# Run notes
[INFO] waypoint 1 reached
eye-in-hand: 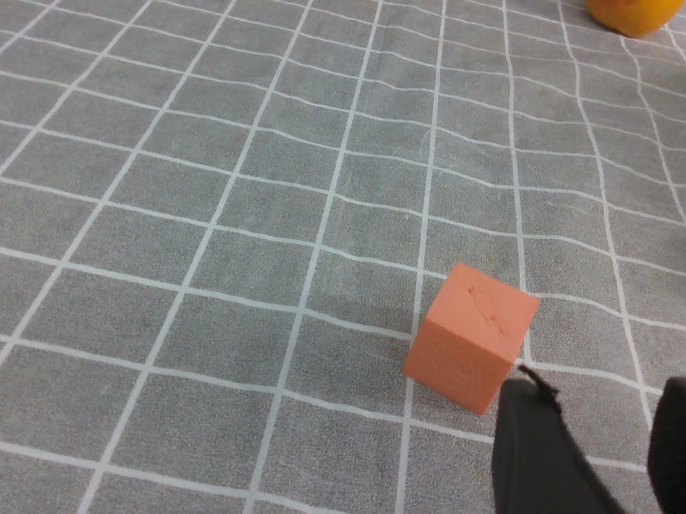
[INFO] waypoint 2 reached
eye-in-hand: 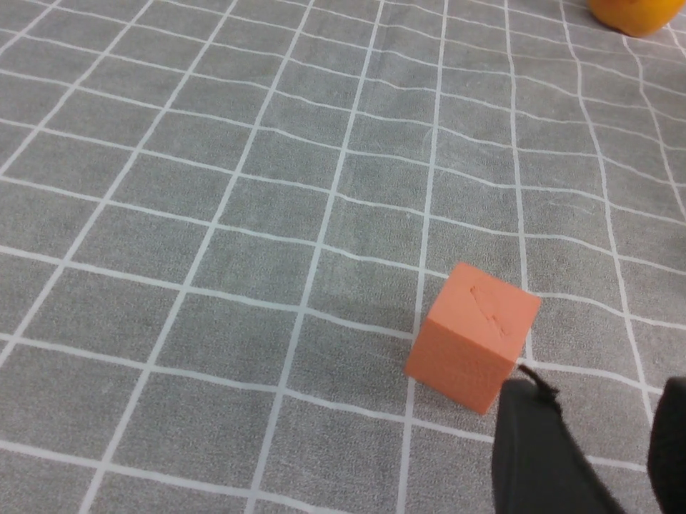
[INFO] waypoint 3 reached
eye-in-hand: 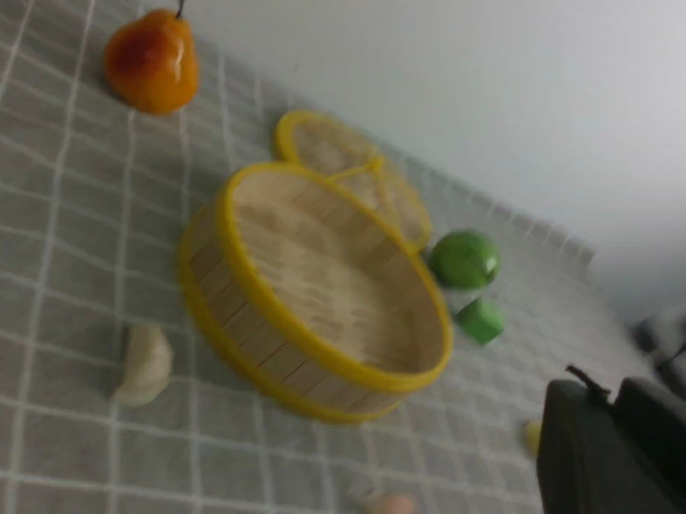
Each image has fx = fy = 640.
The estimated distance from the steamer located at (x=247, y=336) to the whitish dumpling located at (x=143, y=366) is 73 mm.
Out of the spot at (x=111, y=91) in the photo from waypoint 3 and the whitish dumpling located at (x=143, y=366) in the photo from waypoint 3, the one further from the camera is the spot at (x=111, y=91) in the photo from waypoint 3.
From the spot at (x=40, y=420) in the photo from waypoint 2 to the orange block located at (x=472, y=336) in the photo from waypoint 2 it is 145 mm.
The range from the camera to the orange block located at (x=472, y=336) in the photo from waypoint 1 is 225 mm.
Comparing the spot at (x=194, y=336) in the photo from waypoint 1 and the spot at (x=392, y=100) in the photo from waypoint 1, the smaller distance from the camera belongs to the spot at (x=194, y=336) in the photo from waypoint 1.
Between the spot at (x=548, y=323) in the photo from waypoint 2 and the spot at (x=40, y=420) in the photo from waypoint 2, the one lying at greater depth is the spot at (x=548, y=323) in the photo from waypoint 2.
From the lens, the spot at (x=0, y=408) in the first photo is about 210 mm away.
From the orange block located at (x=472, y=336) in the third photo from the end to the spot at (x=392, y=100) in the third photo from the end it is 210 mm.
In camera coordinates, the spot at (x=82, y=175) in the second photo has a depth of 296 mm.
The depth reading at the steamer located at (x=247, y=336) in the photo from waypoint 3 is 431 mm.
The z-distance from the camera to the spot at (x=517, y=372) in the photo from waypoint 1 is 261 mm.
